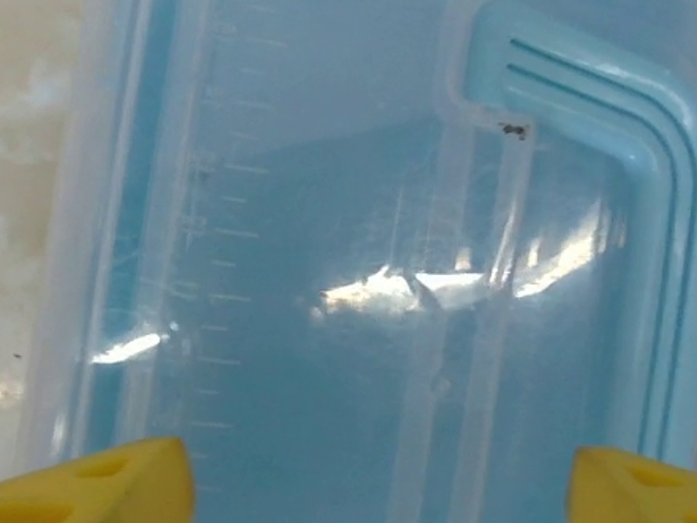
- depth at the spot at (22, 274) (centimeters): 21.2
- the spot at (245, 477) camera depth (centimeters): 22.3
- direct distance the spot at (127, 354)–the spot at (22, 274) (centimeters): 4.4
- range to the spot at (127, 354) (centimeters): 21.7
- the spot at (509, 130) range from camera (centimeters): 23.1
- the spot at (158, 394) z distance from camera (centimeters): 21.9
- depth to the spot at (566, 359) (centimeters): 23.8
